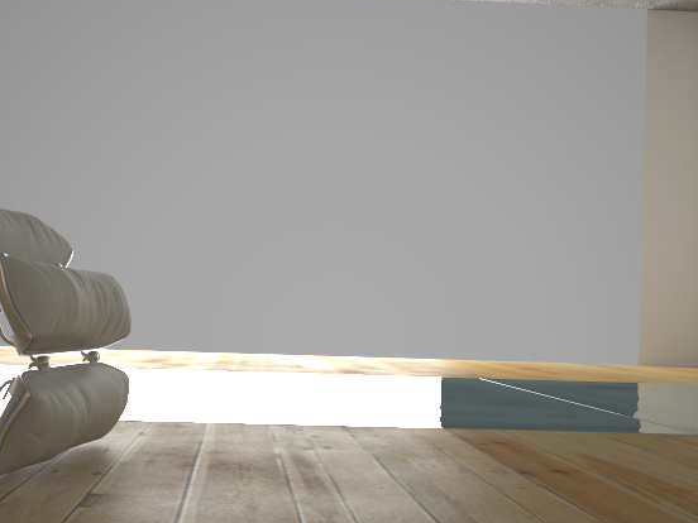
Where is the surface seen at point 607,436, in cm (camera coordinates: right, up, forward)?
(56, -38, 240)

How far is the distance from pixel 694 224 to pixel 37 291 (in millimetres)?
6873

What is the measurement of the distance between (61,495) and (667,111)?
7.01 m

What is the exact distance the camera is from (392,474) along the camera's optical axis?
1.68 meters

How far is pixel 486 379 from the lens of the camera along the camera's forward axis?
4.82 meters

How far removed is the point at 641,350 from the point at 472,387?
150 inches

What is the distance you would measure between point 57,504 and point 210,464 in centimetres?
44

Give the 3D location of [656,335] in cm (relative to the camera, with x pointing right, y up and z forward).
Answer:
(211, -51, 769)

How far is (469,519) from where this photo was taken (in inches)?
51.4

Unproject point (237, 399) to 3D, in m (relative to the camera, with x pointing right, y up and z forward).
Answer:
(-0.31, -0.39, 3.13)

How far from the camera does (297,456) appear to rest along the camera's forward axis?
1.86 meters

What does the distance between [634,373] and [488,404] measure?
3.11 metres

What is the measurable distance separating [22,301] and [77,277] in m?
0.23

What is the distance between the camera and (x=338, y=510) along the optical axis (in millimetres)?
1337

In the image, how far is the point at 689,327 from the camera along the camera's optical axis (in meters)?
7.71

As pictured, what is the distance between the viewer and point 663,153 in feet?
25.5

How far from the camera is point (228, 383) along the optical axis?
12.9 ft

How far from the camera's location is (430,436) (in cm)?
228
